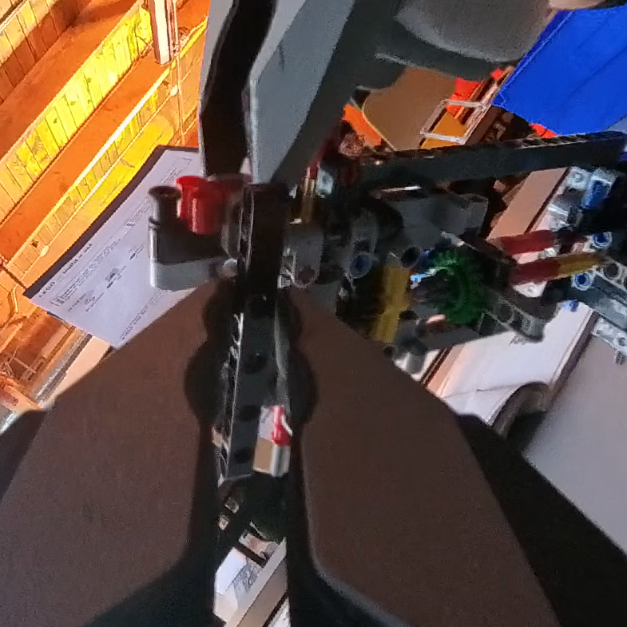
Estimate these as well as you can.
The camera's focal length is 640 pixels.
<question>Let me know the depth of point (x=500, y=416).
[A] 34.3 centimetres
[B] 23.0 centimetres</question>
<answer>[A] 34.3 centimetres</answer>
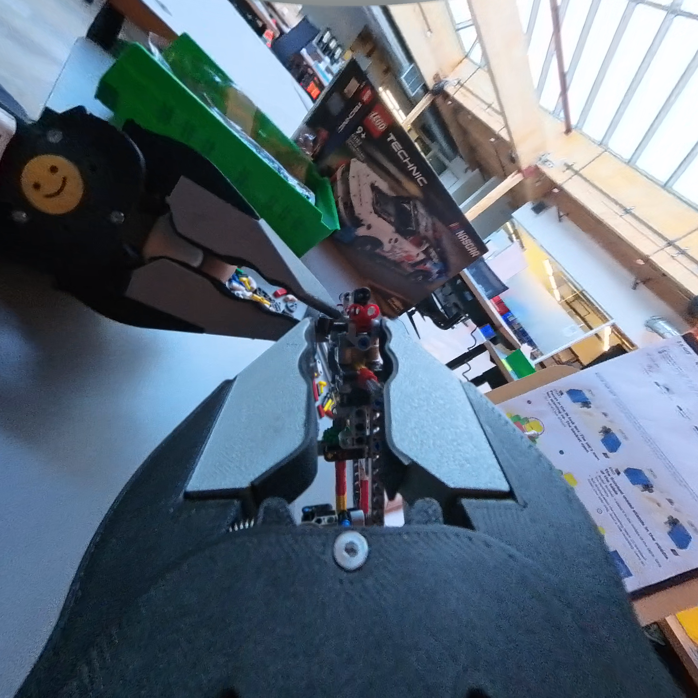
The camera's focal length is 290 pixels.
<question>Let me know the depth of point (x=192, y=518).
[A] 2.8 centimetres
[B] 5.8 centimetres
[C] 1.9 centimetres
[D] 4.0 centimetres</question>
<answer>[B] 5.8 centimetres</answer>
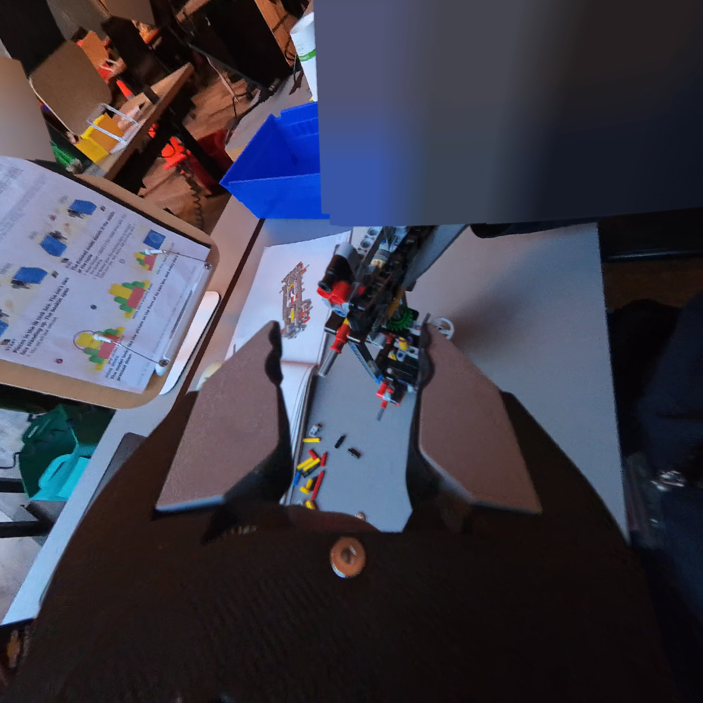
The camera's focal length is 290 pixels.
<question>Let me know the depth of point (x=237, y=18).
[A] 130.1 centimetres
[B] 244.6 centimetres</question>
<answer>[B] 244.6 centimetres</answer>
